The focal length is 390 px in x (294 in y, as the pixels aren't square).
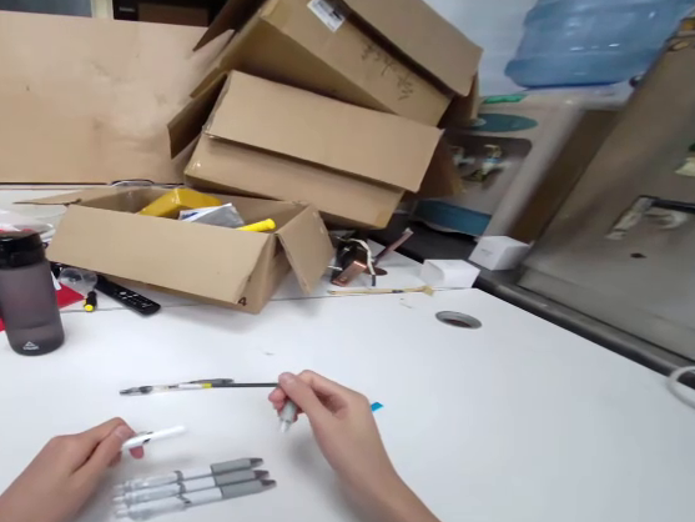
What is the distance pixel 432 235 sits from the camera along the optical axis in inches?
48.52

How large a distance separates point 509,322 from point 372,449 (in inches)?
21.35

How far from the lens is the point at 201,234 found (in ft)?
1.92

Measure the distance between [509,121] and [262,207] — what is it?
1.981ft

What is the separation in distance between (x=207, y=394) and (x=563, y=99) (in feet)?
3.37

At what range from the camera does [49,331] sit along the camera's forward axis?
1.378ft

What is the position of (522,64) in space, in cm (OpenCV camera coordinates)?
(35.1, -57.8, 114.2)

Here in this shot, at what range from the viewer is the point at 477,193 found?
119.6cm

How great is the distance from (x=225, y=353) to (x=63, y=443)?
0.29 metres

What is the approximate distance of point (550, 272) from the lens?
0.93 meters

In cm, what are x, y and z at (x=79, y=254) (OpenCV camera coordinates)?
(-44.5, -2.1, 56.8)

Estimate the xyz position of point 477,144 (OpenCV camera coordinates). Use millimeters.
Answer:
(278, -366, 1168)

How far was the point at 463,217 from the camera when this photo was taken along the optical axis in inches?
47.82

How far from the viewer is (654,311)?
0.82m

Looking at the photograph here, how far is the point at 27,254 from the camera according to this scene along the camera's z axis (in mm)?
368

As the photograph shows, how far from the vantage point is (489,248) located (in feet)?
3.36

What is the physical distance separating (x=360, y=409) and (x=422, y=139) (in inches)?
29.59

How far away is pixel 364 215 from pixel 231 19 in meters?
0.63
